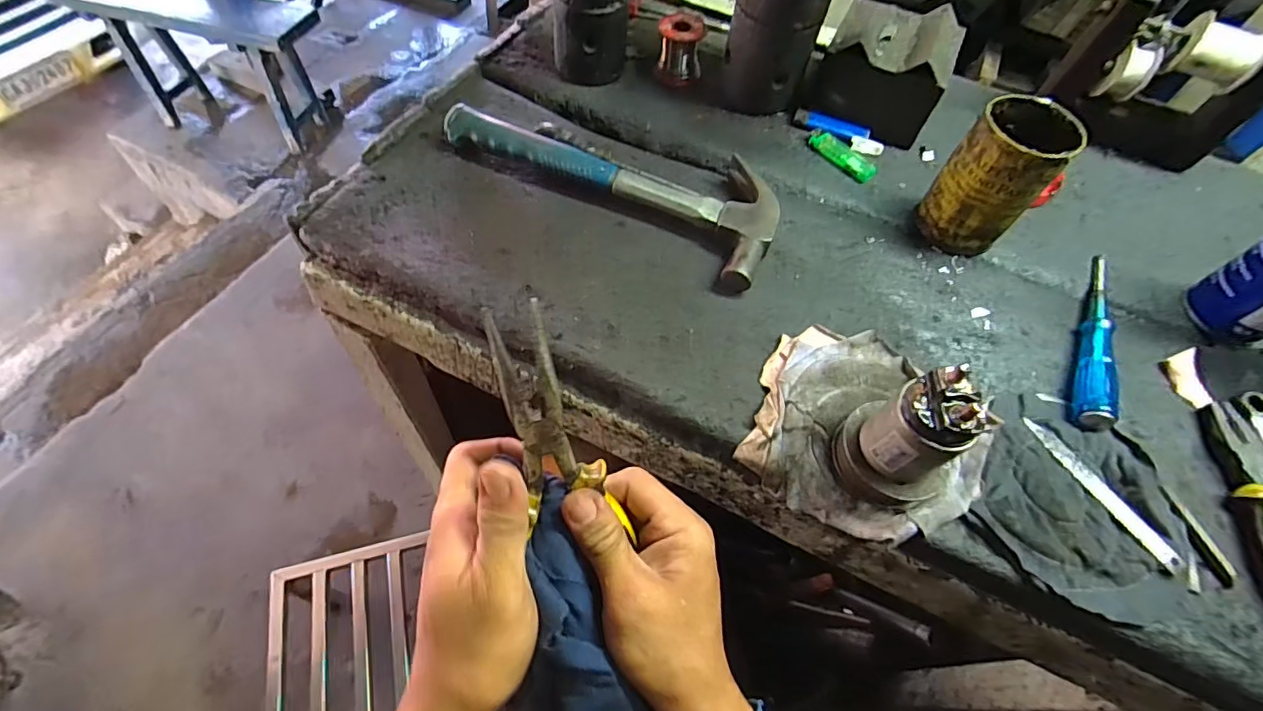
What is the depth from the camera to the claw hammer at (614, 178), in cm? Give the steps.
Edge pixels: (457, 103), (757, 267)
Actual size parallel to the image plane ≈ 33.2 cm
Apparent size = sqrt((757 - 457)^2 + (267 - 103)^2) = 342 px
Focal length ≈ 540 px
Distance from the camera = focal length * actual size / apparent size = 540 * 33.2 / 342 = 52.4 cm
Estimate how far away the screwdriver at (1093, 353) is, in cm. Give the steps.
Edge pixels: (1094, 256), (1094, 431)
Actual size parallel to the image plane ≈ 14.5 cm
Apparent size = 431 - 256 = 175 px
Distance from the camera = focal length * actual size / apparent size = 540 * 14.5 / 175 = 44.7 cm
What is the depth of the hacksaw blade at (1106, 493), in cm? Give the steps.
Edge pixels: (1027, 418), (1180, 571)
Actual size parallel to the image plane ≈ 15.3 cm
Apparent size = sqrt((1180 - 1027)^2 + (571 - 418)^2) = 216 px
Distance from the camera = focal length * actual size / apparent size = 540 * 15.3 / 216 = 38.2 cm
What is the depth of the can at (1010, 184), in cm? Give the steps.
Edge pixels: (1056, 102), (933, 245)
Actual size parallel to the image plane ≈ 16.4 cm
Apparent size = sqrt((1056 - 933)^2 + (245 - 102)^2) = 189 px
Distance from the camera = focal length * actual size / apparent size = 540 * 16.4 / 189 = 46.9 cm
